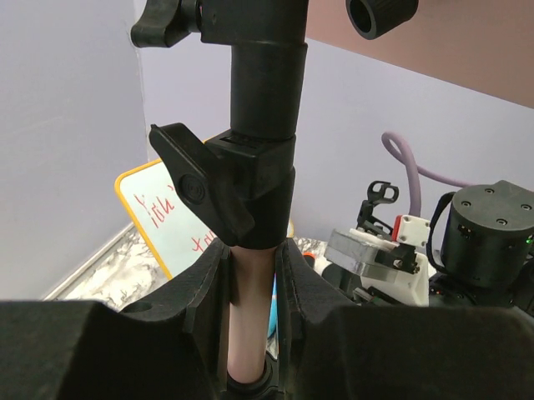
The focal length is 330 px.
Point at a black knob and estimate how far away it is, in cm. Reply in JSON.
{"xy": [373, 17], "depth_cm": 10.0}
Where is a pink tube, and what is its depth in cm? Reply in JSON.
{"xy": [253, 266], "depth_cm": 12.2}
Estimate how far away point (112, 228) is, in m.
0.753
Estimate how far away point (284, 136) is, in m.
0.099
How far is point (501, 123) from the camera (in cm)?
61.7
